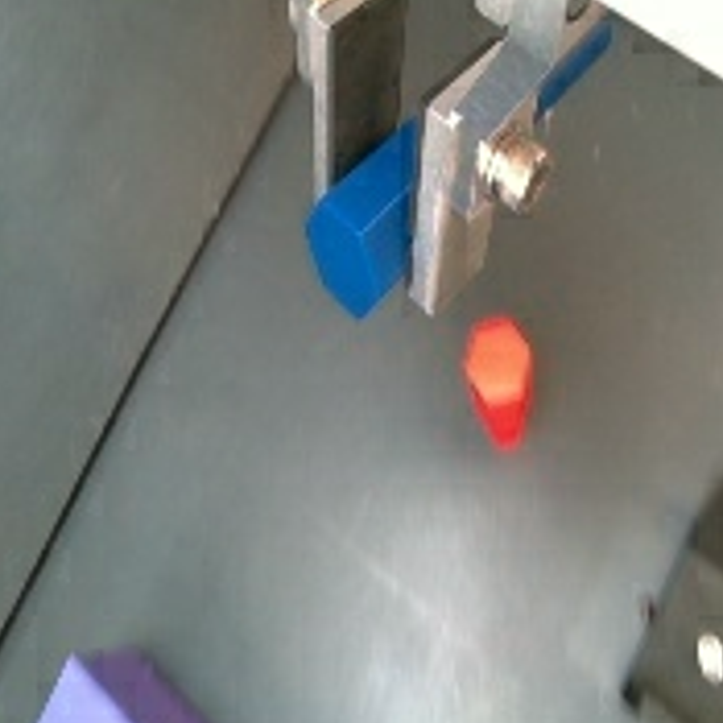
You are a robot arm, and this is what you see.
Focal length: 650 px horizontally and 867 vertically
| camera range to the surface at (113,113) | 33.4 cm |
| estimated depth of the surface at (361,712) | 30.7 cm |
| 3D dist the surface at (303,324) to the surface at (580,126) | 16.5 cm |
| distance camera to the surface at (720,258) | 30.8 cm |
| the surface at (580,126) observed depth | 33.7 cm |
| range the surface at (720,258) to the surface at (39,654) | 38.4 cm |
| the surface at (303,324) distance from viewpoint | 35.1 cm |
